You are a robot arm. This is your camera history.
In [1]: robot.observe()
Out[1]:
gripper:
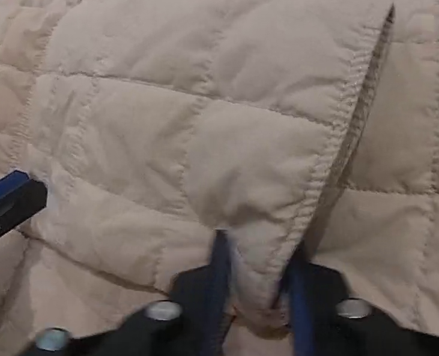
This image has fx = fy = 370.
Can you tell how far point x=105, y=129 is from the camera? ~0.163 metres.
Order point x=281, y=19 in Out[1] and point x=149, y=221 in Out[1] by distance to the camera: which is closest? Point x=281, y=19 in Out[1].
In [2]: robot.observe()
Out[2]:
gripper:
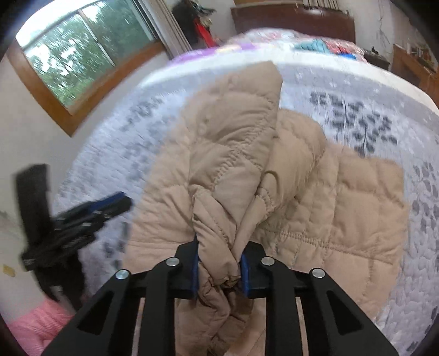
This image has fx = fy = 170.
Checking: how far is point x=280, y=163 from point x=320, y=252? ~0.096 metres.
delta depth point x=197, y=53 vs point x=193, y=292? ~0.872 metres.
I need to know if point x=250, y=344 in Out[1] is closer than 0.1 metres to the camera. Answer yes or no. No.
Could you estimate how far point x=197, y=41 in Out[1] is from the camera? ~0.140 metres.
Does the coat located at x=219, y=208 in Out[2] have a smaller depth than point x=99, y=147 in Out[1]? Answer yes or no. Yes.
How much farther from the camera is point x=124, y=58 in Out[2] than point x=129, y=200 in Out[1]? 0.990 metres.
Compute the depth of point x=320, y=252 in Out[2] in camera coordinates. ~0.131 metres.
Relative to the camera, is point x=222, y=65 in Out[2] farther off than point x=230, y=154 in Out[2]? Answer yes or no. Yes.
